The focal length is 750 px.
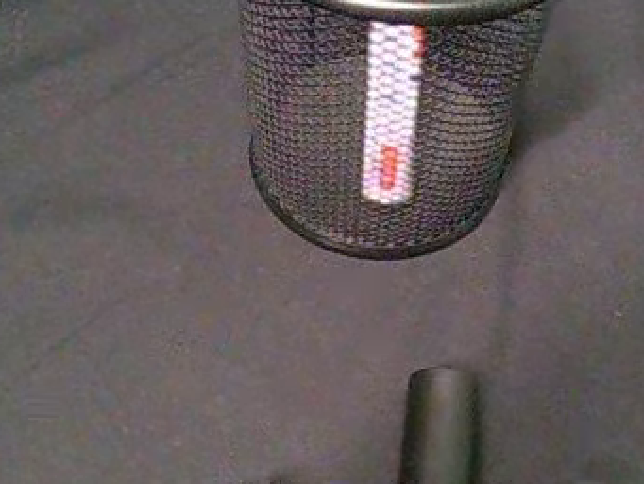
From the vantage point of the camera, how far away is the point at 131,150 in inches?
9.72

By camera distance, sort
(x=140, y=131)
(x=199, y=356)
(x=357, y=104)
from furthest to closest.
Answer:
(x=140, y=131)
(x=199, y=356)
(x=357, y=104)

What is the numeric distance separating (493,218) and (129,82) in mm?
133

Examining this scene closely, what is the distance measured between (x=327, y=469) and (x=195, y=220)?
0.286 ft

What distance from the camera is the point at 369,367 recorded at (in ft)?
0.674

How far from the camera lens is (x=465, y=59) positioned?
0.548 feet

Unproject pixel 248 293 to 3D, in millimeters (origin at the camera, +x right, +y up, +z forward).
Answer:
(-21, -15, 218)

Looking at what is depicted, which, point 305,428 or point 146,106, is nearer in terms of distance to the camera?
point 305,428

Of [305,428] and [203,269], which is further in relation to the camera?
[203,269]

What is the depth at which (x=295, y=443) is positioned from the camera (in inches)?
7.61

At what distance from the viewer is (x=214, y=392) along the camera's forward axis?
0.201 metres

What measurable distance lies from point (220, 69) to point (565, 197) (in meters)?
0.128

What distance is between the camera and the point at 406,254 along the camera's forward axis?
22.4cm

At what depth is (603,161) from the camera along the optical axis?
0.810 ft

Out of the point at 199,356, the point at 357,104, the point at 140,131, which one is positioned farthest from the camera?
the point at 140,131

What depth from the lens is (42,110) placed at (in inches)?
10.06

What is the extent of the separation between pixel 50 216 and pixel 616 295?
173 mm

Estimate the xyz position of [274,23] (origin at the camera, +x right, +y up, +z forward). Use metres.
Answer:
(-0.010, 0.048, 0.168)

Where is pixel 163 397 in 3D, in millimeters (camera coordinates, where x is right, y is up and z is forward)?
(-42, -42, 200)

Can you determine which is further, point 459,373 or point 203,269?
point 203,269

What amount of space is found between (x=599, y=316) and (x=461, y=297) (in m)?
0.042

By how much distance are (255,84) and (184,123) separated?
0.065m

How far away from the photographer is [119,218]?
0.761 ft
